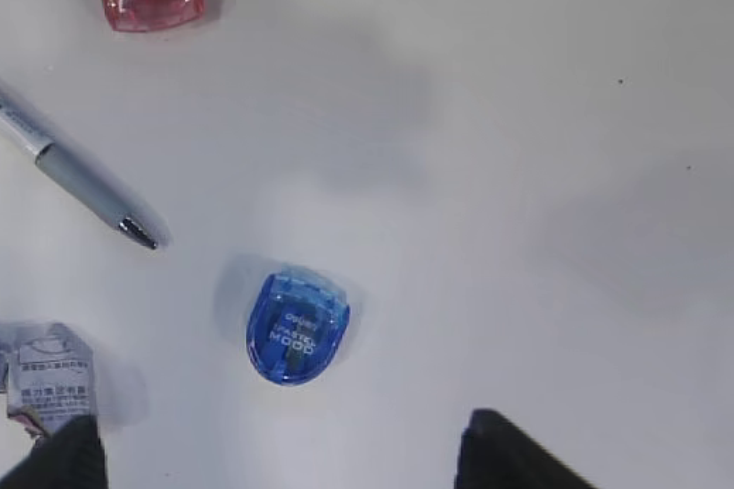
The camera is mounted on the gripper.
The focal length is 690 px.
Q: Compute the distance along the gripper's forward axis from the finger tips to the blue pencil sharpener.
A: 13.6 cm.
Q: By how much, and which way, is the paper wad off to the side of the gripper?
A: 8.6 cm to the left.
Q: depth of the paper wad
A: 26.4 cm.
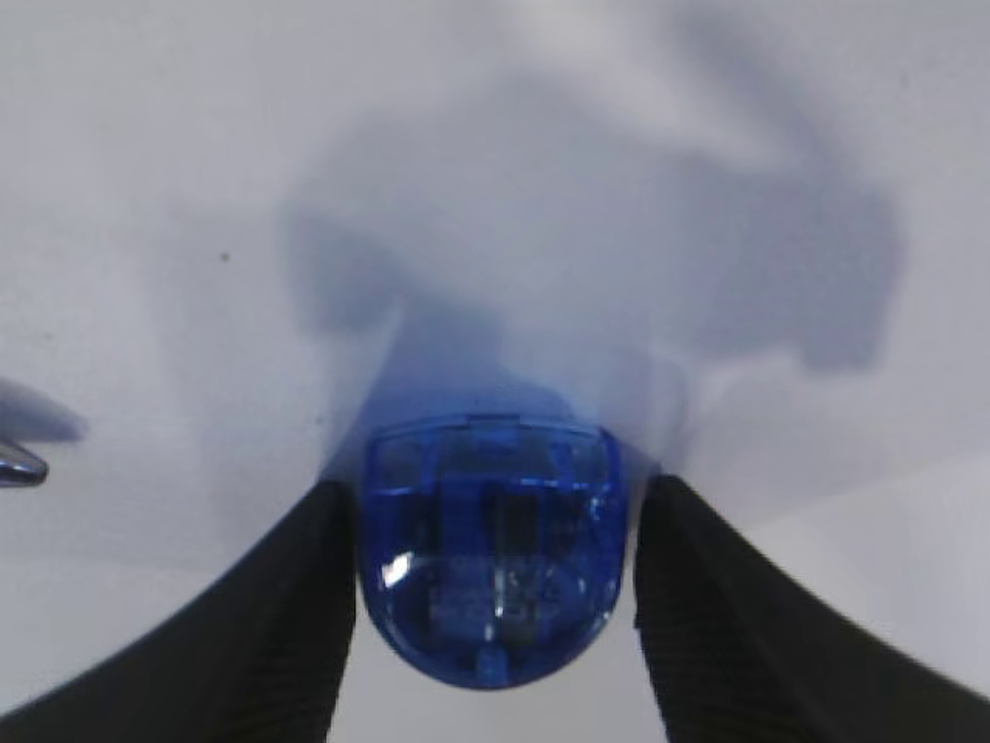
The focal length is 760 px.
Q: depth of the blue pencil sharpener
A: 10.1 cm.
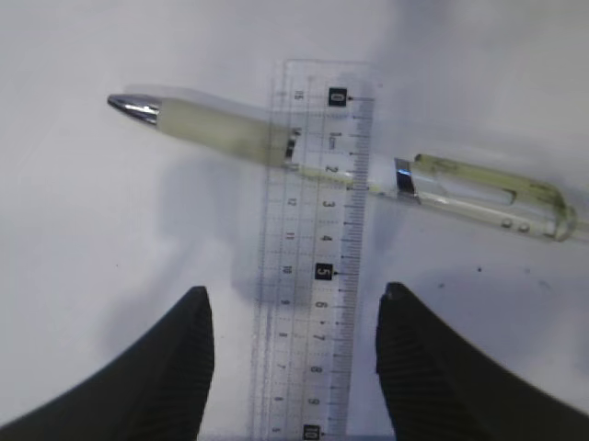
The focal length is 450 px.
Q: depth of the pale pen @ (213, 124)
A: 13.1 cm.
